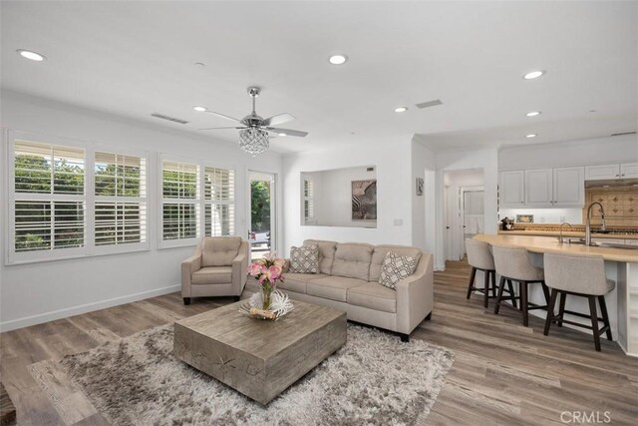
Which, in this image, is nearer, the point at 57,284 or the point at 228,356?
the point at 228,356

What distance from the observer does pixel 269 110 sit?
13.0 feet

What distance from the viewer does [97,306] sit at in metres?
4.15

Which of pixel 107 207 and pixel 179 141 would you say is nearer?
pixel 107 207

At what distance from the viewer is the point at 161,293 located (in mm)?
4867

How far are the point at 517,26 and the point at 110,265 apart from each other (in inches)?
215

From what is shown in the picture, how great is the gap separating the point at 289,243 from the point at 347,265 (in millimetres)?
3216

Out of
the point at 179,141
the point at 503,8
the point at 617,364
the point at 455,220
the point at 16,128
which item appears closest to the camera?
the point at 503,8

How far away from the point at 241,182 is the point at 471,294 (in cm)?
473

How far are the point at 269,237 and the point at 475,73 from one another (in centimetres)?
545

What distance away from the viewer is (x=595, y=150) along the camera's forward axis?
565cm

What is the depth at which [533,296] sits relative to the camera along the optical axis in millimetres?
4035

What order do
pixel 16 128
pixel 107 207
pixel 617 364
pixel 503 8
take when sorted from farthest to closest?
pixel 107 207 > pixel 16 128 > pixel 617 364 > pixel 503 8

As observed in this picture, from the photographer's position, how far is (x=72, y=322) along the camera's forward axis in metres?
3.71

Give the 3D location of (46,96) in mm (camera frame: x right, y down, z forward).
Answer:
(-3351, -1434, 3602)

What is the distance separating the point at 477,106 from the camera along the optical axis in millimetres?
3848

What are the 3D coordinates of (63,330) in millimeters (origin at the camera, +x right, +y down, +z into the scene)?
(-3030, 1394, 3473)

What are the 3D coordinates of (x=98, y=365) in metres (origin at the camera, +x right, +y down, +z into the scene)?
(-2.01, 1.39, 2.67)

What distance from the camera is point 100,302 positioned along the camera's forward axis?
4.18 meters

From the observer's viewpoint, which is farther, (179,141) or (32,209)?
(179,141)

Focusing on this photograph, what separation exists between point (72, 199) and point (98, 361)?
2.30 metres

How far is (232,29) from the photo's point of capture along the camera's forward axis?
222 cm

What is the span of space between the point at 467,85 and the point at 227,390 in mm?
3752
